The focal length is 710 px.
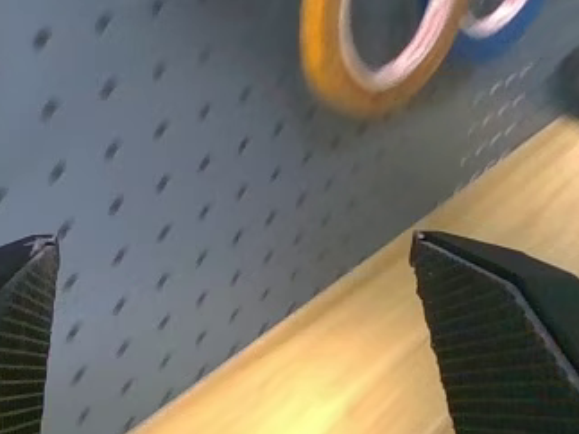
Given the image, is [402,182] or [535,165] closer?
[402,182]

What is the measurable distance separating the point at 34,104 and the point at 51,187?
33mm

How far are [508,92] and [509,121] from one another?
3.2 centimetres

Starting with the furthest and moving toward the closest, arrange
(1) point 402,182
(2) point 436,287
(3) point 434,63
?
1. (1) point 402,182
2. (3) point 434,63
3. (2) point 436,287

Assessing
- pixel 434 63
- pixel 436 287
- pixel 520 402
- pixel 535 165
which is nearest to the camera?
pixel 520 402

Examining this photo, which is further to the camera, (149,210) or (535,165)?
(535,165)

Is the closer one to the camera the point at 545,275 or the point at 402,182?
the point at 545,275

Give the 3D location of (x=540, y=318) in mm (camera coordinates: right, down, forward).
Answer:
(26, 11, 81)

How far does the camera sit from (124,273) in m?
0.290

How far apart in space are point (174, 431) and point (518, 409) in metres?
0.280

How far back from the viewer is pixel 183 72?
0.880ft

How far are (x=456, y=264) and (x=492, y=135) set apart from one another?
0.464m

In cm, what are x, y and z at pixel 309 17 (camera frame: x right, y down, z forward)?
(0.8, -8.1, 28.8)

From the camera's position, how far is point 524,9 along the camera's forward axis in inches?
16.52

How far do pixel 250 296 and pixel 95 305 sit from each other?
10.4cm

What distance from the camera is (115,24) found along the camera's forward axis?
234 millimetres

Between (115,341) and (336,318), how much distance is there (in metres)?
0.146

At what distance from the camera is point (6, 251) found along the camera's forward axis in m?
0.090

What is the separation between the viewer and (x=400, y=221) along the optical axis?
1.554 ft

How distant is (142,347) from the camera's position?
31.9 cm

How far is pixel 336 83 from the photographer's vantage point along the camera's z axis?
30.4 cm

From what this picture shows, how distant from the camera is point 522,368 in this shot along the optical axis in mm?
81

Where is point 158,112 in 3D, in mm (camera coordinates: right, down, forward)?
(-50, -40, 267)
